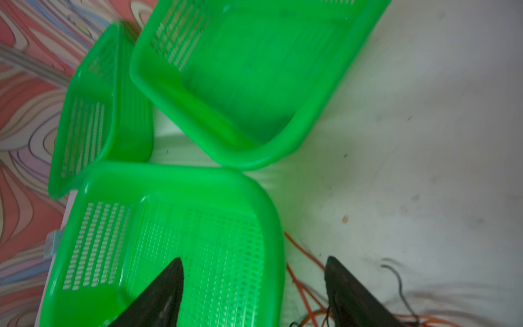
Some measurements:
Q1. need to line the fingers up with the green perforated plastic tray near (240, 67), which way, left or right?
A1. left

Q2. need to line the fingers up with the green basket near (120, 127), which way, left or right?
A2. left

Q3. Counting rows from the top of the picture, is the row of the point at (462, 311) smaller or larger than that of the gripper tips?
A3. The row number is larger for the point at (462, 311).

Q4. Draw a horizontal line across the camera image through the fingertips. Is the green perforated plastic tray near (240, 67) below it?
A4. No.

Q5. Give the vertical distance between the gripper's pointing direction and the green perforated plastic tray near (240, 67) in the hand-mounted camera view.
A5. It's 8.3 cm up.

